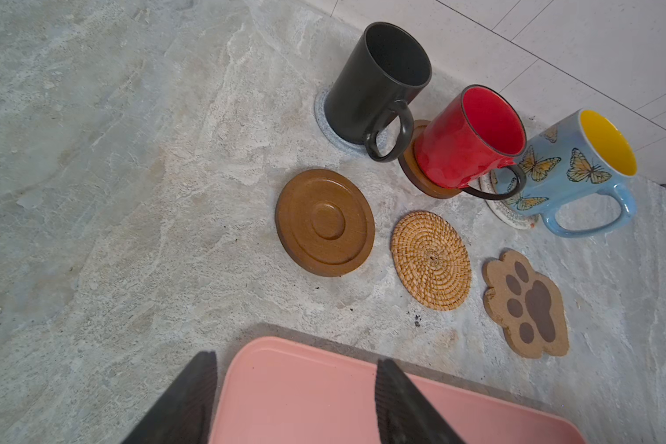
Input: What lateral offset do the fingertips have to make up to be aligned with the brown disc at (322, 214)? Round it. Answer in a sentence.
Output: Laterally, the brown disc at (322, 214) lies away from the gripper tips by 3 cm to the right.
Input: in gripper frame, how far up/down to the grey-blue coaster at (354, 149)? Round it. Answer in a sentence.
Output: The up/down offset of the grey-blue coaster at (354, 149) from the tool axis, in the gripper's frame, is 3 cm down.
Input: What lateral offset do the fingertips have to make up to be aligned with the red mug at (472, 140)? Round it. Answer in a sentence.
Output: Laterally, the red mug at (472, 140) lies away from the gripper tips by 19 cm to the right.
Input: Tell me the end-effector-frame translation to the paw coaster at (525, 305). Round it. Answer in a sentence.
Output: Measured from the fingertips in the gripper frame, the paw coaster at (525, 305) lies 28 cm to the right, 18 cm down and 20 cm forward.
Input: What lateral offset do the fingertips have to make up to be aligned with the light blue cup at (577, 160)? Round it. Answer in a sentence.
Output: Laterally, the light blue cup at (577, 160) lies away from the gripper tips by 31 cm to the right.
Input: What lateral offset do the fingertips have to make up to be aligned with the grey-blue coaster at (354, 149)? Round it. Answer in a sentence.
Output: Laterally, the grey-blue coaster at (354, 149) lies away from the gripper tips by 8 cm to the right.
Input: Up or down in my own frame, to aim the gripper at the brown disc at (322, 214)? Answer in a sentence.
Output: To aim directly at the brown disc at (322, 214), the end effector must shift, in its own frame, down.
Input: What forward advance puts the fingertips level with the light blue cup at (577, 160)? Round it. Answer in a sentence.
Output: Along where the gripper points, the separation between its tips and the light blue cup at (577, 160) is 24 cm.
